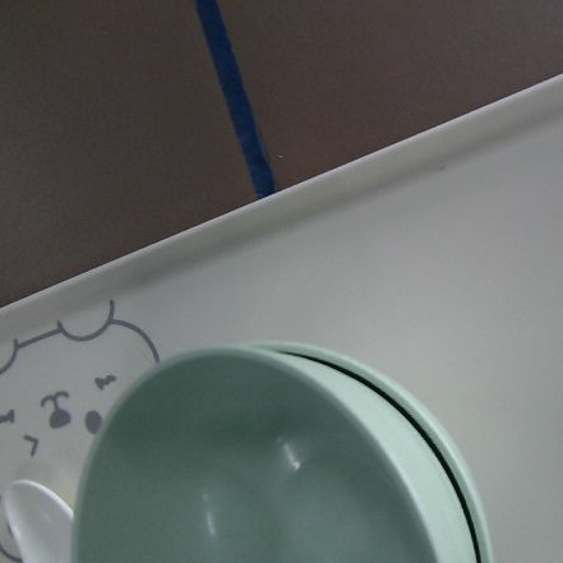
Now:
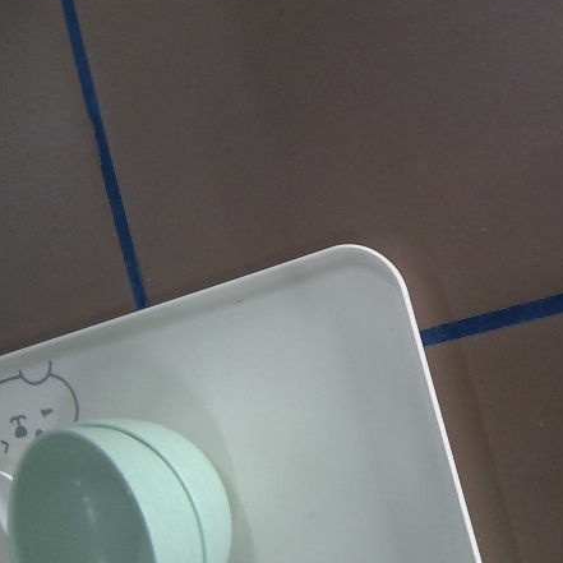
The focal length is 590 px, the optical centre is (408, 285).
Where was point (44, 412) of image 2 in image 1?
[100, 383]
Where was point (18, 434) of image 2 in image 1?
[55, 423]
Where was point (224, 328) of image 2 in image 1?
[413, 213]
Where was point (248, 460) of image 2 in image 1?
[465, 418]
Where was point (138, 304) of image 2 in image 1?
[262, 194]
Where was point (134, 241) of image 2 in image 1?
[254, 103]
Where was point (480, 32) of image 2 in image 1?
out of view
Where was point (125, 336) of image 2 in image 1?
[242, 246]
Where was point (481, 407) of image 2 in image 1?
out of view
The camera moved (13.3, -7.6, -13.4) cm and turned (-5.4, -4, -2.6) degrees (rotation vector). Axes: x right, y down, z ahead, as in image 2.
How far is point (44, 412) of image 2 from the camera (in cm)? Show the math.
Same point in image 1: (100, 383)
Lens distortion: small
With the camera's turn undone = (100, 383) rotated by (5.4, 4, 2.6) degrees = (151, 312)
Parallax in x = 151 - 44 = 107 px
Pixels from centre = 151 - 408 = -257 px
Depth = (focal length * move right - pixels from centre * move ahead) / parallax = (590 * 13.3 - (-257) * (-13.4)) / 107 = (7847 - 3443.8) / 107 = 4403.2 / 107 = 41.2 cm
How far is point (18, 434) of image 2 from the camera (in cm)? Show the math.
Same point in image 1: (55, 423)
Lens distortion: small
With the camera's turn undone = (55, 423) rotated by (5.4, 4, 2.6) degrees = (109, 347)
Parallax in x = 109 - 18 = 91 px
Pixels from centre = 109 - 408 = -299 px
Depth = (focal length * move right - pixels from centre * move ahead) / parallax = (590 * 13.3 - (-299) * (-13.4)) / 91 = (7847 - 4006.6) / 91 = 3840.4 / 91 = 42.2 cm
